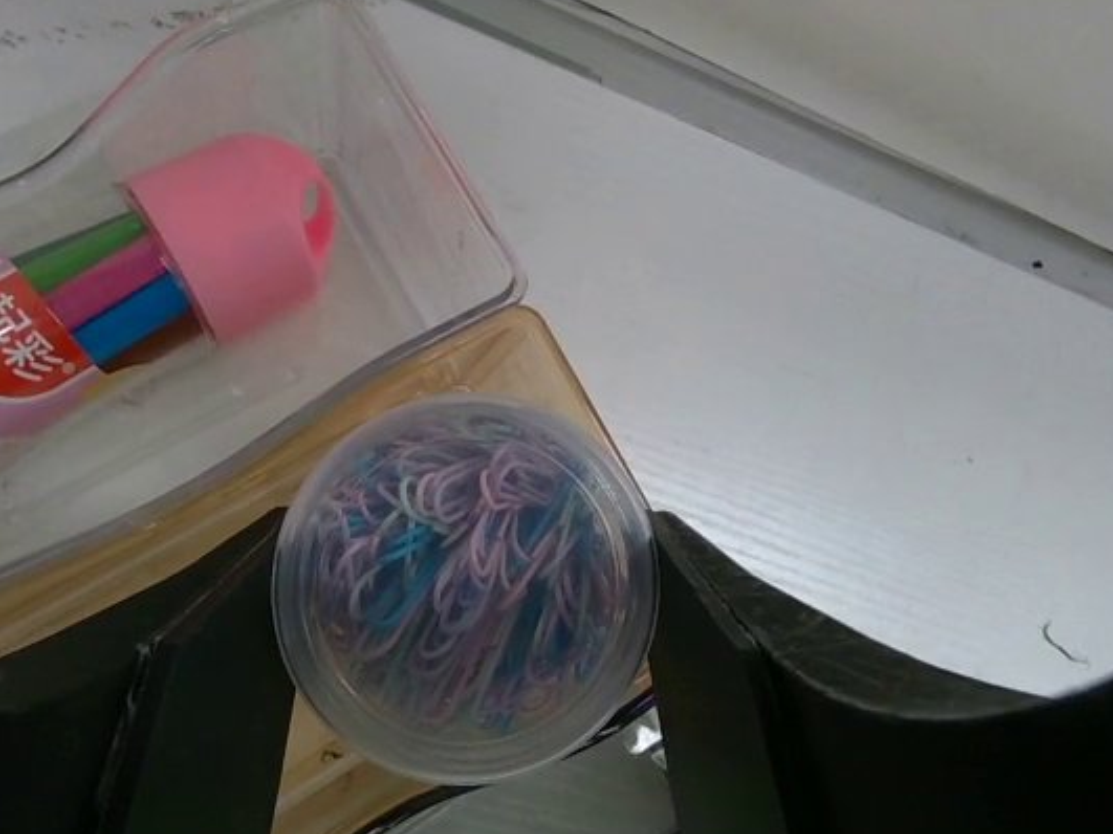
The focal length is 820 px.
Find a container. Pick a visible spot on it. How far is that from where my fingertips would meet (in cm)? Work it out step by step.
Where the fingertips would meet: at (474, 526), depth ≈ 14.9 cm
Container: at (466, 594), depth ≈ 12.3 cm
Ahead = object depth - fingertip depth = 12.3 - 14.9 = -2.6 cm
Right of the fingertips ≈ 0.0 cm
Down from the fingertips ≈ 0.7 cm
Straight-line distance = √(ahead² + right² + down²) = √((-2.6)² + 0.0² + 0.7²) = 2.7 cm
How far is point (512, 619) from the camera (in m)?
0.12
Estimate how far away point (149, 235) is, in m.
0.17
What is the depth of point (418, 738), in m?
0.12
